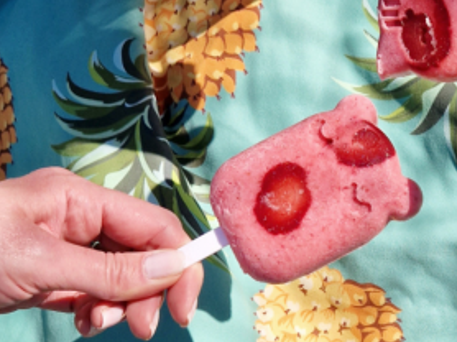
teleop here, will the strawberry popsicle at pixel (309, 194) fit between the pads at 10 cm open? yes
